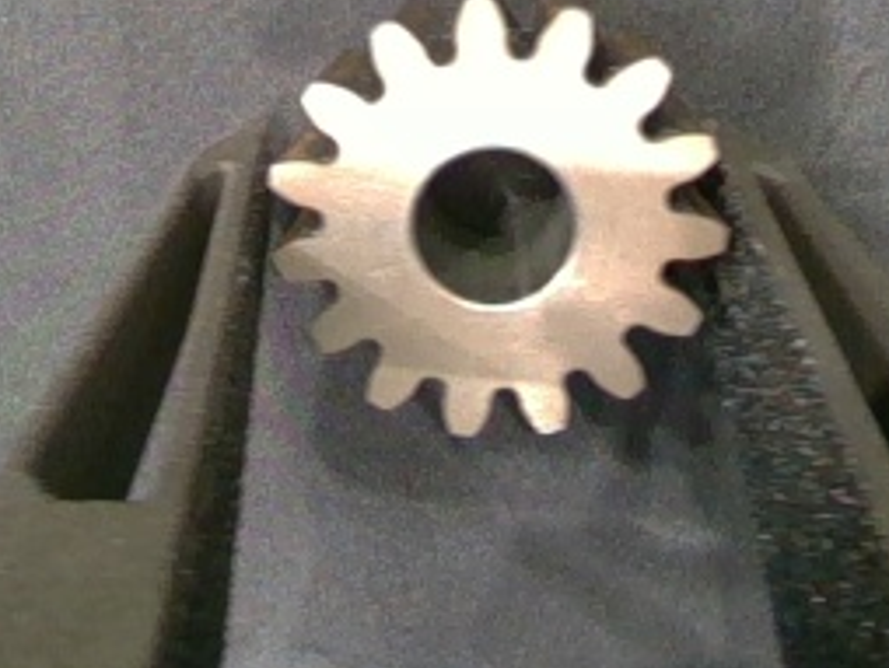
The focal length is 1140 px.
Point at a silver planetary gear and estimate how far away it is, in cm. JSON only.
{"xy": [495, 243], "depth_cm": 12.3}
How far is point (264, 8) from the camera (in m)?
0.125
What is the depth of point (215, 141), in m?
0.129
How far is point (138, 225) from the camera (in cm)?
13.3
